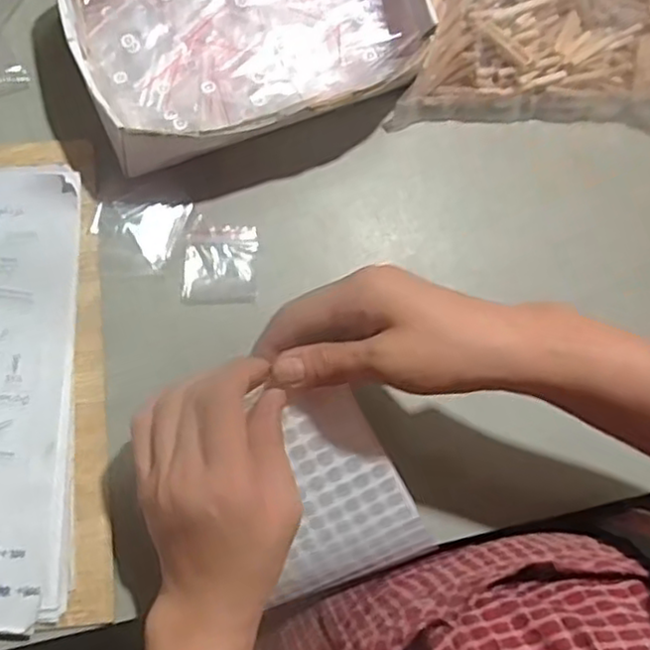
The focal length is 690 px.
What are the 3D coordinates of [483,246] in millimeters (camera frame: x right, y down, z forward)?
(115, -59, 529)

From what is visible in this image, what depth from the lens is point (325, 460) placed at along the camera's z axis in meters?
0.414

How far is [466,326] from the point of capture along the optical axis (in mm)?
355

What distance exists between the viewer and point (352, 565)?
1.453ft

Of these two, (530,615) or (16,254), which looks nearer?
(530,615)

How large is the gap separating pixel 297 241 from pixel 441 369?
0.180 metres

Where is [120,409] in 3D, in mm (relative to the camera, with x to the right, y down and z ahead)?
(-136, 56, 444)

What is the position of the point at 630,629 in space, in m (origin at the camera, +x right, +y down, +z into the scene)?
(0.136, 0.137, 0.340)

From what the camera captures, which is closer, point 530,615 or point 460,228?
point 530,615

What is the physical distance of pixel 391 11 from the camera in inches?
20.26

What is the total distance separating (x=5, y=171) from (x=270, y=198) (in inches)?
7.39

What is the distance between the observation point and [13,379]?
0.426 m

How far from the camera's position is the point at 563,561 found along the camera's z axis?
0.379m

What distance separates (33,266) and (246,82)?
0.646 feet

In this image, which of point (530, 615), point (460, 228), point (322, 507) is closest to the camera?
point (530, 615)

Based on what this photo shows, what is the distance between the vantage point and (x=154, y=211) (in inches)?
18.56

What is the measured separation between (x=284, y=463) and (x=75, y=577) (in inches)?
6.20

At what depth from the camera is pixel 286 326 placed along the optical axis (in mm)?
384

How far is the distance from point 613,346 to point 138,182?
0.319m

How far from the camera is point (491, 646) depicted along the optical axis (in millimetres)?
344

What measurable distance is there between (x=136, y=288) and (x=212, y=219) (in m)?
0.074

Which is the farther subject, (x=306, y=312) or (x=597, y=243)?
(x=597, y=243)

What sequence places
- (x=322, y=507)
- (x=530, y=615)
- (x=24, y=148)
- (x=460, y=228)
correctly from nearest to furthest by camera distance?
(x=530, y=615), (x=322, y=507), (x=24, y=148), (x=460, y=228)
